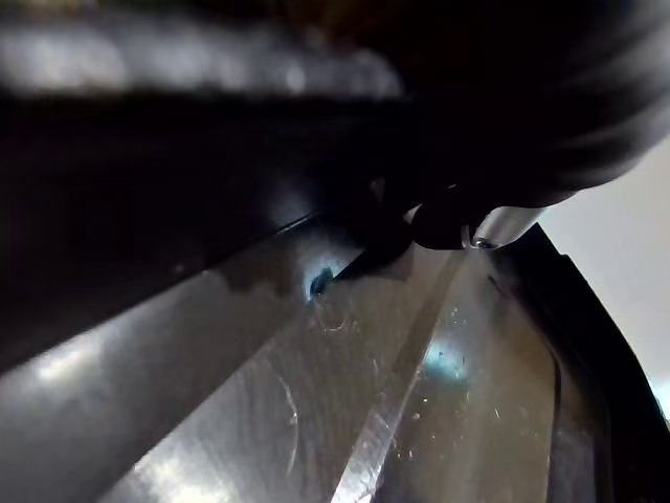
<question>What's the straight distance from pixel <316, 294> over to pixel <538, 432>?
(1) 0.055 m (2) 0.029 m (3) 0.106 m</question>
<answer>3</answer>
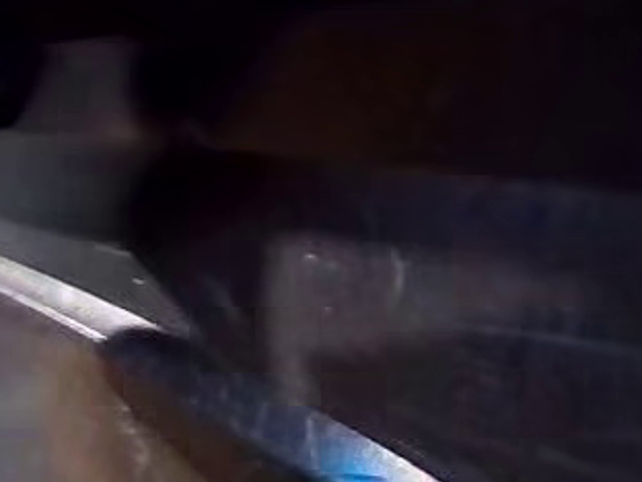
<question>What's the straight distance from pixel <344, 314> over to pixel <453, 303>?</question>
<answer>0.011 m</answer>
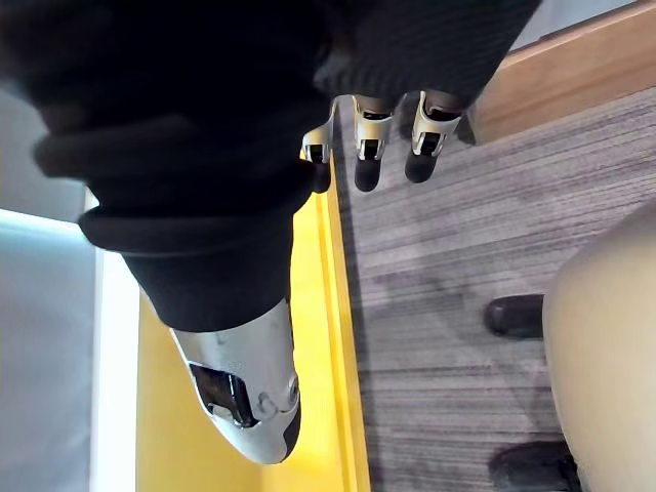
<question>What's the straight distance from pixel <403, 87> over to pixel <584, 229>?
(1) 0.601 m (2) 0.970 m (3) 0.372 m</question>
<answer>1</answer>
